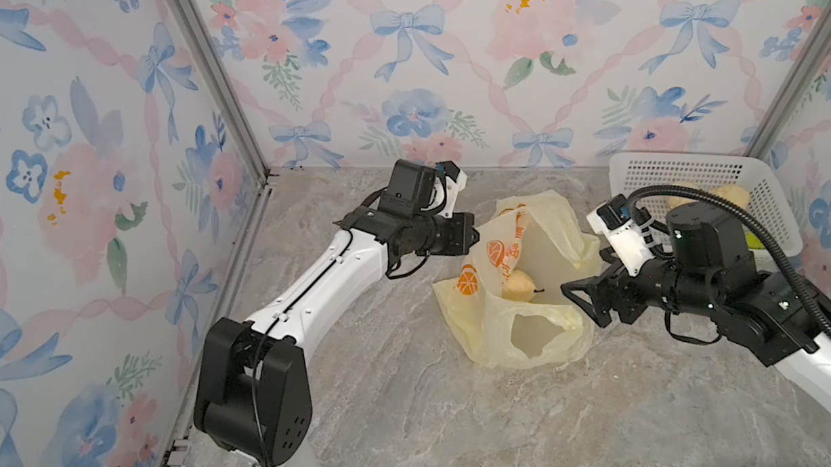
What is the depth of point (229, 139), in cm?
114.6
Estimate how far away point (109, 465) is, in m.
0.758
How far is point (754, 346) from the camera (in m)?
0.477
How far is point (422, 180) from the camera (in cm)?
69.4
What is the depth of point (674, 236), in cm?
53.4
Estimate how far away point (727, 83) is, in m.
1.090
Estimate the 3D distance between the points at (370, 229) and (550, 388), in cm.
48.4
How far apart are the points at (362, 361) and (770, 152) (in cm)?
102.2
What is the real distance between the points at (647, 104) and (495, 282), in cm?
56.6
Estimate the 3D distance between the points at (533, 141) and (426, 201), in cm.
57.1
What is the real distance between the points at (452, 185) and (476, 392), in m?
0.376
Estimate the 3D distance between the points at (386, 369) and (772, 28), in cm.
98.9
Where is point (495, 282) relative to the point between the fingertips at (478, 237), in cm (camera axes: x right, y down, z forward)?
3.0, 8.0, 3.0
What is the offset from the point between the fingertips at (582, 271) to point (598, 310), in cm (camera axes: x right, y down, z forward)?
-0.1, 3.8, -9.3
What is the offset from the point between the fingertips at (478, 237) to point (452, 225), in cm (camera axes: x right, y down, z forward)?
-4.1, -2.2, -9.1
